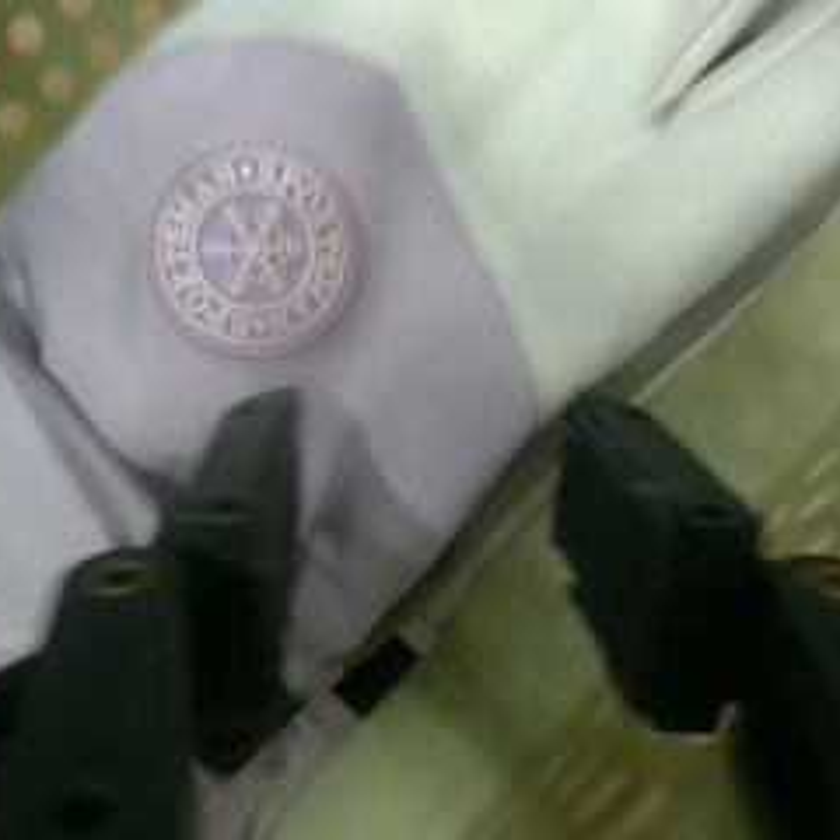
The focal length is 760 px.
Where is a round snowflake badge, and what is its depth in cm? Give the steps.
Position in the image: (257, 236)
Edges: (255, 152), (255, 355)
Apparent size = 355 - 152 = 203 px
True size ~ 2.5 cm
Distance = focal length * true size / apparent size = 760 * 2.5 / 203 = 9.4 cm
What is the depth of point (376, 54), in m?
0.10
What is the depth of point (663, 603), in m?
0.07
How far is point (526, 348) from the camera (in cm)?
9.3
